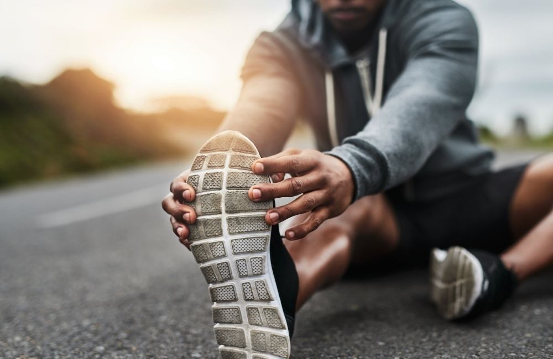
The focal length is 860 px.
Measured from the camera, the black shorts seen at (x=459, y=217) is 198 centimeters away.
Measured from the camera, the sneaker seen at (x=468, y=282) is 167 centimeters away.
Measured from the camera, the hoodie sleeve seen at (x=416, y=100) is 162 centimeters away.
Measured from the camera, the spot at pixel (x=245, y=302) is 143 centimeters away.
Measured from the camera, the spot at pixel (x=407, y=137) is 157 centimeters away.
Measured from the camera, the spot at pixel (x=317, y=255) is 161 centimeters away.
